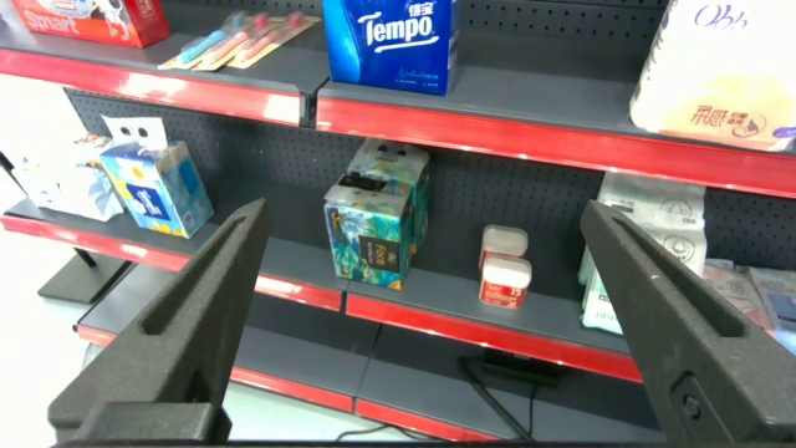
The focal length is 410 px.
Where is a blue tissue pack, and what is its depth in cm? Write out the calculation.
Pixel: (391, 36)
Endpoints: (328, 47), (455, 47)
Apparent span = 455 - 328 = 127 px
Real span ≈ 15.6 cm
Depth = focal length · real span / apparent span = 410 · 15.6 / 127 = 50.4 cm
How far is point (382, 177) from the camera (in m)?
0.710
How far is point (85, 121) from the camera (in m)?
1.034
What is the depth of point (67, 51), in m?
0.585
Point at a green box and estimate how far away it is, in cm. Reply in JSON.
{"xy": [368, 223], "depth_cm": 66.3}
